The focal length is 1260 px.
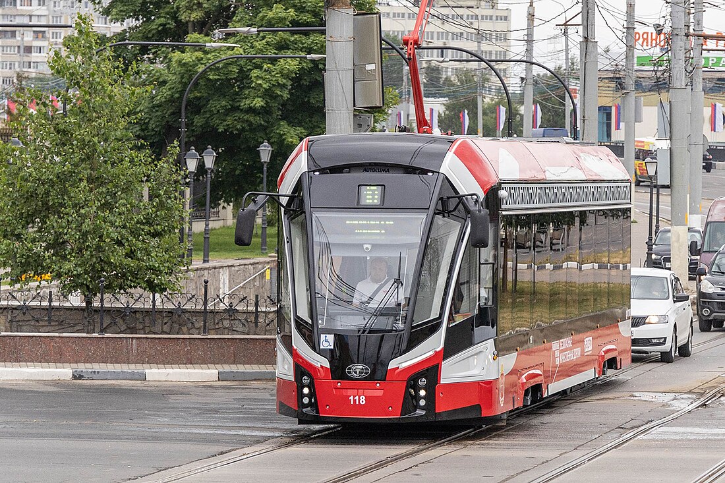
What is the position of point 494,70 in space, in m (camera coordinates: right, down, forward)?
(3.14, -4.06, 29.97)

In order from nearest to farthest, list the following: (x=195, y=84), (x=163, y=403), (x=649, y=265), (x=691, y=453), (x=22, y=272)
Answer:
(x=691, y=453) → (x=163, y=403) → (x=22, y=272) → (x=649, y=265) → (x=195, y=84)

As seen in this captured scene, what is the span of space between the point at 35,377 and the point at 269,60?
89.2 ft

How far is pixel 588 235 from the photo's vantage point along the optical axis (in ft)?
52.1

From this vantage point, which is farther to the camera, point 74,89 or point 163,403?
point 74,89

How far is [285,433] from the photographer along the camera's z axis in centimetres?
1328

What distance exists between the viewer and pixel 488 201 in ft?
41.0

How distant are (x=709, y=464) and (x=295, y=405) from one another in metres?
3.85

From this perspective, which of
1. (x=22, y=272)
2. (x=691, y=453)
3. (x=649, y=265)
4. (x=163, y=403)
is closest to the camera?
(x=691, y=453)

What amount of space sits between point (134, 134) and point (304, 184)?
113 ft

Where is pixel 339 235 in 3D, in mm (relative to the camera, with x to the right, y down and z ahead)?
(-218, -57, 12055)

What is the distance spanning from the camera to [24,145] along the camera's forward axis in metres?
20.6

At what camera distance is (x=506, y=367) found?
12727 mm

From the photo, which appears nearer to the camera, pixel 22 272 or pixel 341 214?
pixel 341 214

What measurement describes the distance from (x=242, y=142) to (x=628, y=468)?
3585 cm

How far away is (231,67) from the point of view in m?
43.6

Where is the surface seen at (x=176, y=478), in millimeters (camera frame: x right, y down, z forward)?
(-1475, 1886, 10016)

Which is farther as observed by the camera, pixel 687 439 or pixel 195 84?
pixel 195 84

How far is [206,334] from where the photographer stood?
19.6 metres

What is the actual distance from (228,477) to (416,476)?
1513mm

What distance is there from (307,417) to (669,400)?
6.09m

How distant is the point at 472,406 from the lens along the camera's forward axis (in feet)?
39.5

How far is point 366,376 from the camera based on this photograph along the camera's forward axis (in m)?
11.6
